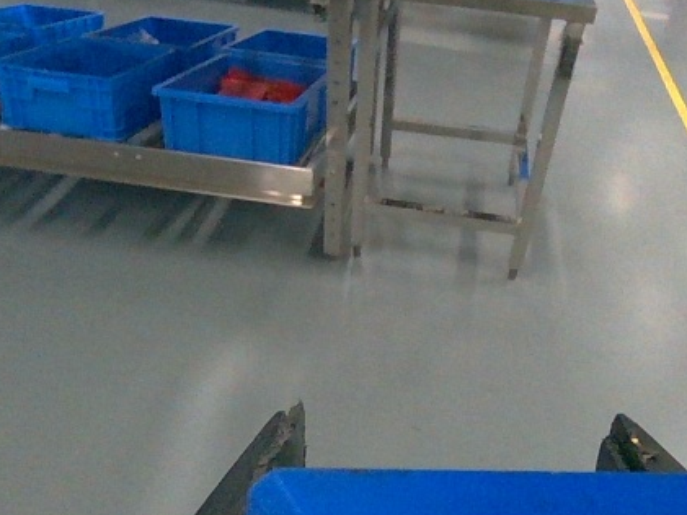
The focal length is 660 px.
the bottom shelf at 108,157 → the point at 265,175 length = 0.4 m
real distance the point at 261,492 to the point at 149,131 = 1.8 m
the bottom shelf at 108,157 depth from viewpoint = 1.7 m
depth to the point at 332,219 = 1.8 m
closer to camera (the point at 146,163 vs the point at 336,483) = the point at 336,483
